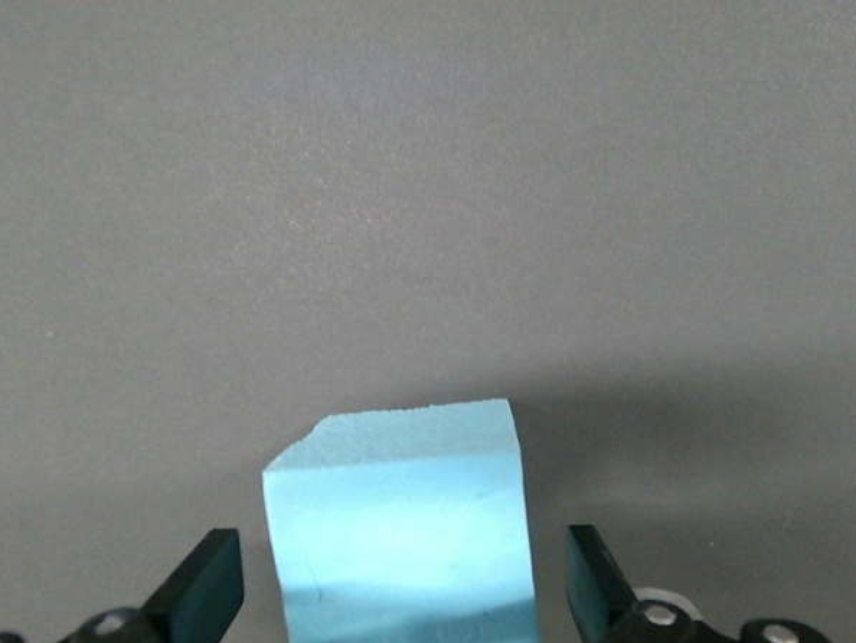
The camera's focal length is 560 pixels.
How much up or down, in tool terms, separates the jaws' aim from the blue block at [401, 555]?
up by 2 cm
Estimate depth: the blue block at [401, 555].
12 cm
